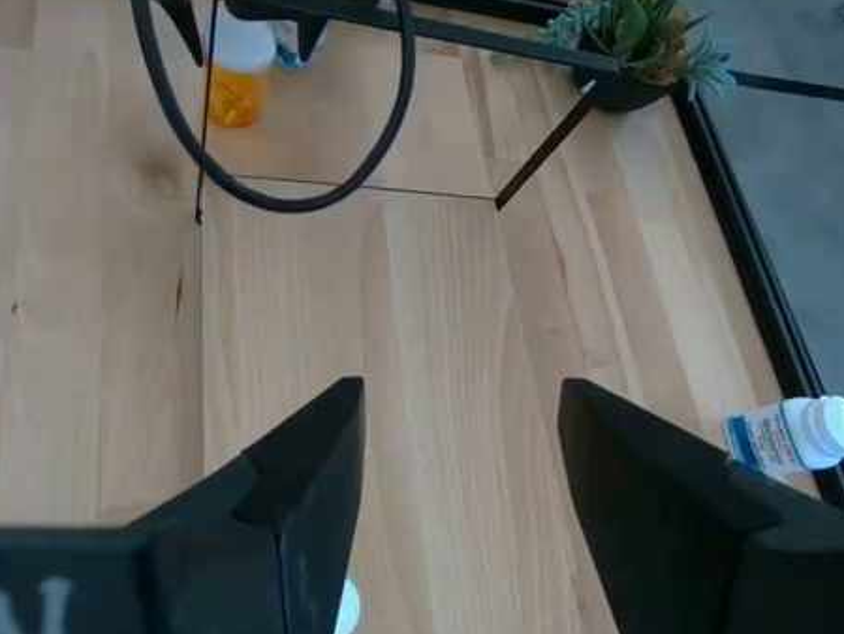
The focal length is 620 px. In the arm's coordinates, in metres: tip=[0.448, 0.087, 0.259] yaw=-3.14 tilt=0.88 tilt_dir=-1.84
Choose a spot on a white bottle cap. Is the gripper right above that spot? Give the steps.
White bottle cap: at (843, 435)
Spot straight below the gripper: (274, 558)
Offset right in the image: about 0.359 m
Offset up in the image: about 0.079 m
Image right, in the arm's axes = (cos(yaw), sin(yaw)) = (cos(-3.14), sin(-3.14)) = (-1.000, -0.002)
Image up, in the arm's axes = (-sin(yaw), cos(yaw)) = (0.002, -1.000)
Move = offset right * image right + offset up * image up = 0.359 * (-1.000, -0.002) + 0.079 * (0.002, -1.000) = (-0.359, -0.080) m
Target = tip + move = (0.448, 0.087) + (-0.359, -0.080) = (0.089, 0.007) m
Distance to move = sqrt((-0.359)^2 + (-0.080)^2) = 0.368 m
Lined up (within 0.02 m)? 0.368 >= 0.02, so no
